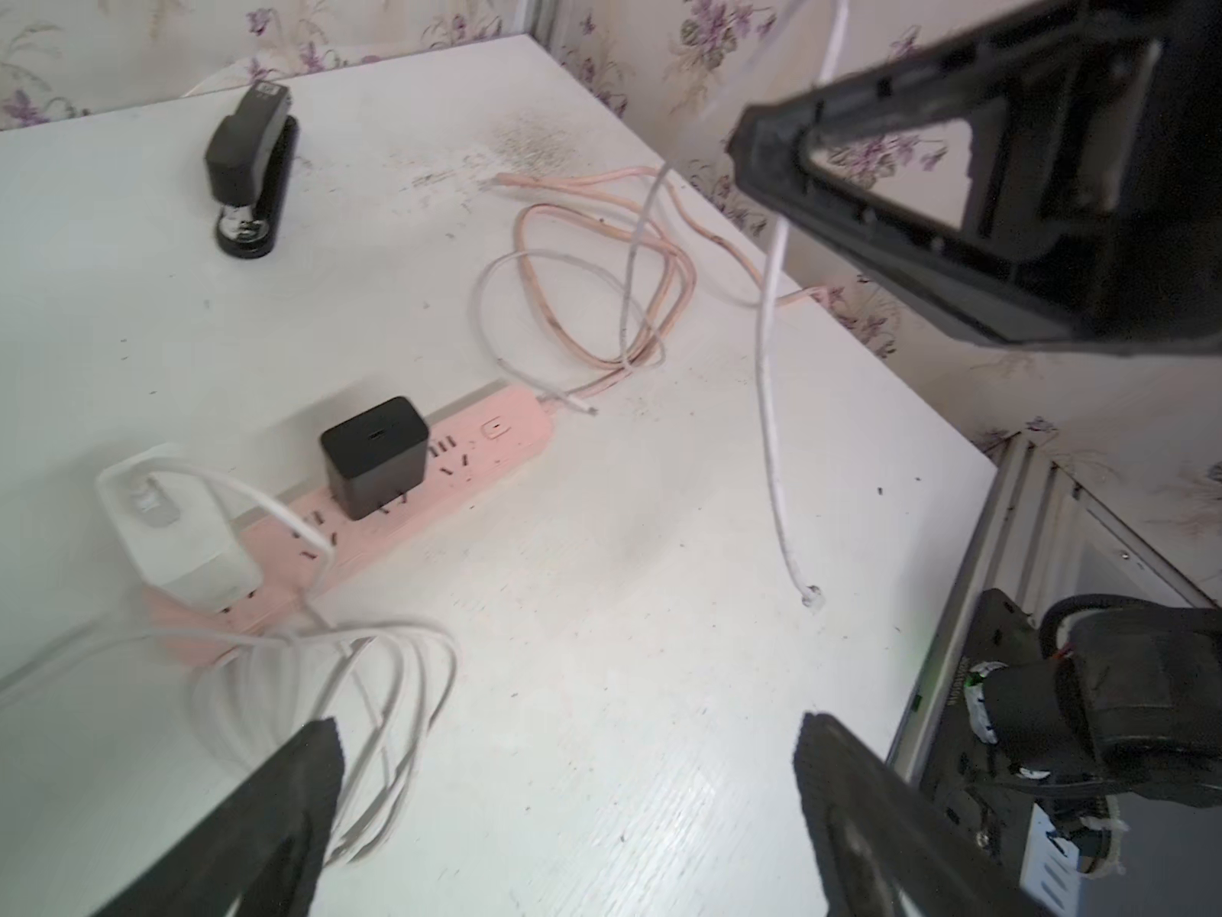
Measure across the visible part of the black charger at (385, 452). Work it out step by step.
True size ≈ 5.1 cm
Opposite edges: (329, 481), (429, 431)
Size in the image = √((429 - 329)² + (481 - 431)²) = 112 px
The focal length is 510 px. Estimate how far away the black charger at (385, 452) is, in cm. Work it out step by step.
Distance from the camera = focal length × true size / size in the image = 510 × 5.1 / 112 = 23.2 cm
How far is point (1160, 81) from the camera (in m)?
0.10
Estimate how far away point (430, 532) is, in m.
0.32
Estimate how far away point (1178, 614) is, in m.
0.29
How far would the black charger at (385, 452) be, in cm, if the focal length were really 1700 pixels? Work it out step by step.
Distance from the camera = focal length × true size / size in the image = 1700 × 5.1 / 112 = 77.4 cm
